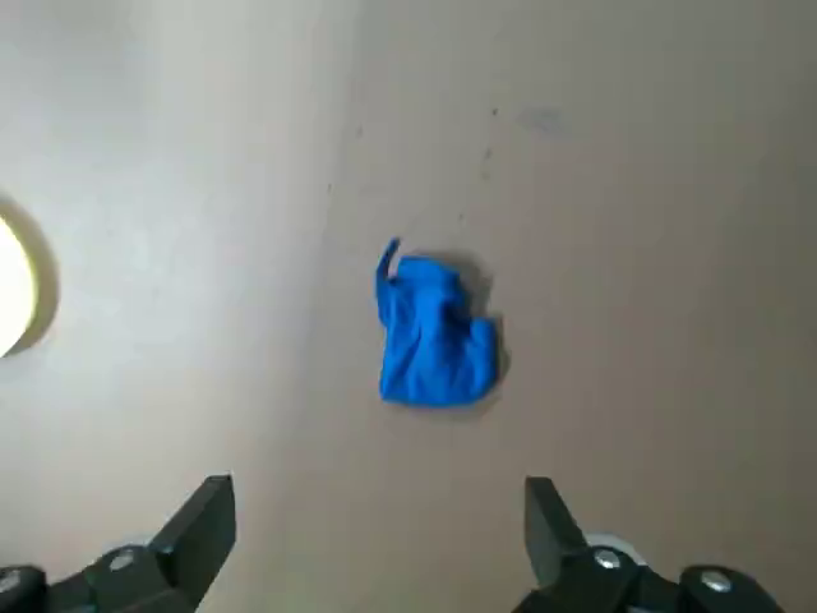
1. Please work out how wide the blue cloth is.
The true width of the blue cloth is 100 mm.
